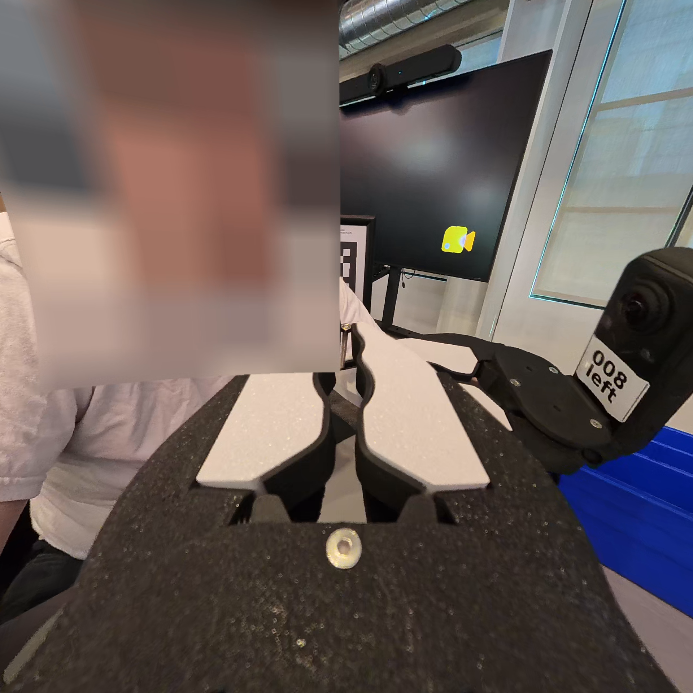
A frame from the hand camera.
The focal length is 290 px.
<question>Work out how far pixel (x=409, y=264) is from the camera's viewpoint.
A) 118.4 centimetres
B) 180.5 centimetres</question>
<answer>B</answer>
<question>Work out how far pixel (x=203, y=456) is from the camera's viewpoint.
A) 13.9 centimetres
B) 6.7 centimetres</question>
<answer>B</answer>
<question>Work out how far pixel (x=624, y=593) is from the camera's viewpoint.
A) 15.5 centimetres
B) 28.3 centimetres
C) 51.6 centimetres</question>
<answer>B</answer>
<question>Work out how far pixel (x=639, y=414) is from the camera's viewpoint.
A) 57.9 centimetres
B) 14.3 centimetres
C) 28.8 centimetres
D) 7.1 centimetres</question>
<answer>B</answer>
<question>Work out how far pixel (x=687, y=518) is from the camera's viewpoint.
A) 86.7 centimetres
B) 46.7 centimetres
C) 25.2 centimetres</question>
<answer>C</answer>
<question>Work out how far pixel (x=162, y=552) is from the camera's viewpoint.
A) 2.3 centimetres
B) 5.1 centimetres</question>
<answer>B</answer>
